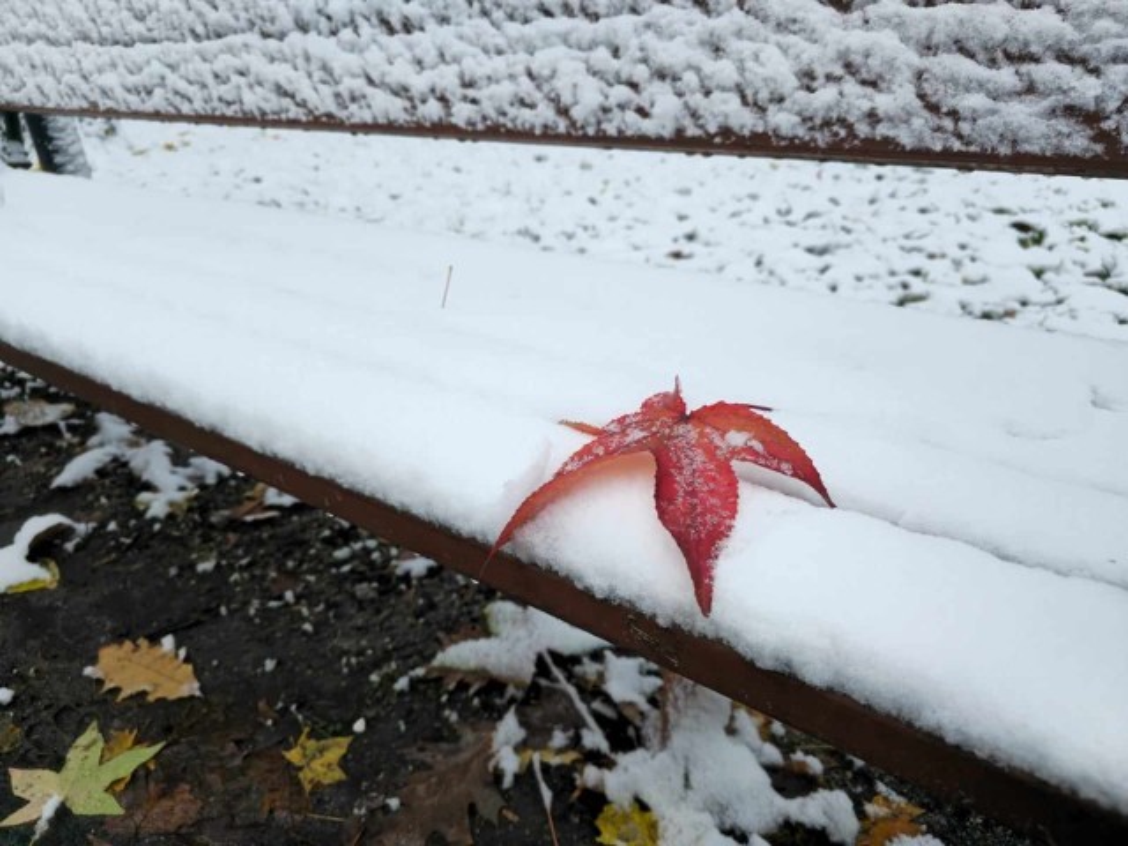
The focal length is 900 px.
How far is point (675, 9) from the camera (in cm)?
56.2
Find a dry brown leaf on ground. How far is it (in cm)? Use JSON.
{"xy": [145, 670], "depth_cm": 72.4}
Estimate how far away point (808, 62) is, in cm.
53.1
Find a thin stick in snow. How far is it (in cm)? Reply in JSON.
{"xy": [580, 709], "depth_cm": 69.4}
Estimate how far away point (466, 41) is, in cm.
63.7
